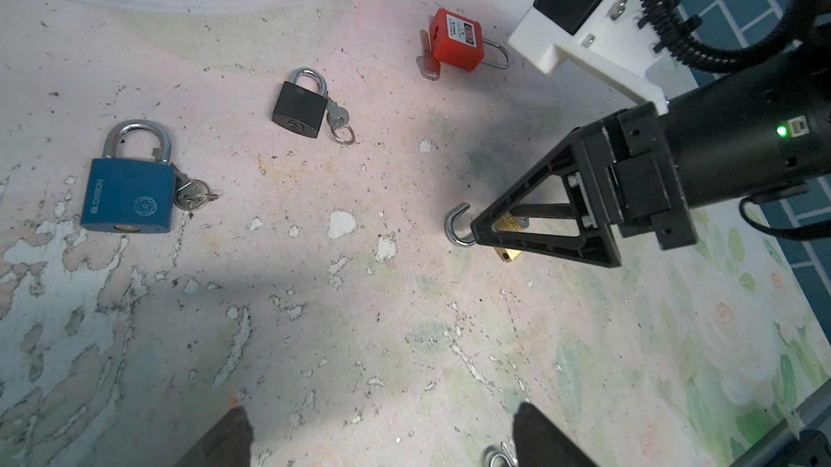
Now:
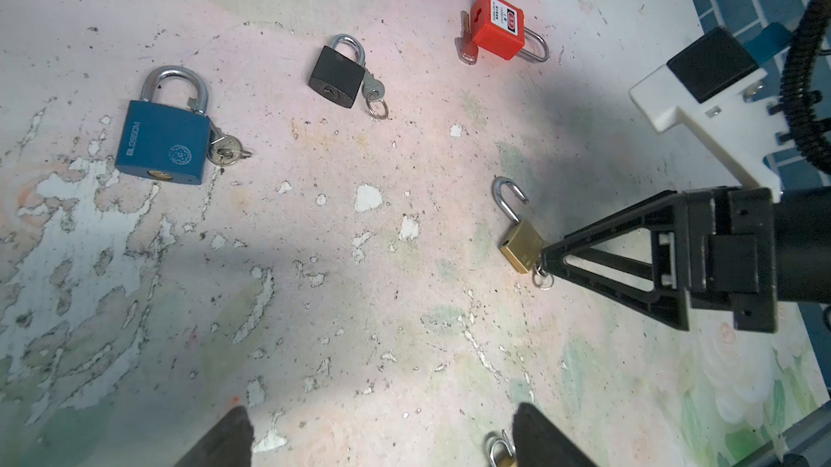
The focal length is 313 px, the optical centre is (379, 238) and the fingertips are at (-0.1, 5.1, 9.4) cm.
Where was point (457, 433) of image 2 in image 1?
[453, 452]
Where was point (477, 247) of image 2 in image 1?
[457, 259]
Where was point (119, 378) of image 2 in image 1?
[96, 439]
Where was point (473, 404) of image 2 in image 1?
[468, 419]
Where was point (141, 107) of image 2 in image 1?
[103, 164]
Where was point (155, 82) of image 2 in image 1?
[117, 137]
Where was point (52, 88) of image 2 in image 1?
[15, 156]
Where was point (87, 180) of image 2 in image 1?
[54, 242]
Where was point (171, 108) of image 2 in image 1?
[134, 162]
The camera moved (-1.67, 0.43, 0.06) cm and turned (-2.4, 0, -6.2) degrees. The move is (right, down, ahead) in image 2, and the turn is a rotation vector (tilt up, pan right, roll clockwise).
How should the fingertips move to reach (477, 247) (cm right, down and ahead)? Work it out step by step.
Match in image 1: (457, 259)
Lens distortion: small
With the camera's turn undone = (457, 259) rotated by (2.4, 0, 6.2) degrees = (455, 254)
Disparity in x = 455 - 477 = -22 px
Pixels from centre = 455 - 379 = 76 px
Depth = (focal length · move right - pixels from centre · move ahead) / disparity = (313 · (-1.67) - 76 · 0.06) / (-22) = (-522.71 - 4.56) / (-22) = -527.27 / (-22) = 24.0 cm
Right of the camera = (x - centre x) · depth / focal length = (477 - 379) · 24.0 / 313 = 7.5 cm
Down from the camera = (y - centre y) · depth / focal length = (247 - 238) · 24.0 / 313 = 0.7 cm
Offset = (right, down, depth) - fingertips = (7.5, 0.7, 24.0) - (-0.1, 5.1, 9.4) = (7.6, -4.4, 14.6) cm
Between the fingers? no
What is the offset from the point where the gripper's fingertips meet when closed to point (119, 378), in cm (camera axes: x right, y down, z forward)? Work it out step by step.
Match in image 1: (96, 439)
Lens distortion: small
With the camera's turn undone = (96, 439) rotated by (2.4, 0, 6.2) degrees = (84, 390)
Disparity in x = 84 - 119 = -35 px
Pixels from centre = 84 - 379 = -295 px
Depth = (focal length · move right - pixels from centre · move ahead) / disparity = (313 · (-1.67) - (-295) · 0.06) / (-35) = (-522.71 - (-17.7)) / (-35) = -505.01 / (-35) = 14.4 cm
Right of the camera ≈ -12.0 cm
Down from the camera ≈ 6.0 cm
Offset = (right, down, depth) - fingertips = (-12.0, 6.0, 14.4) - (-0.1, 5.1, 9.4) = (-11.9, 0.9, 5.0) cm
Between the fingers? no
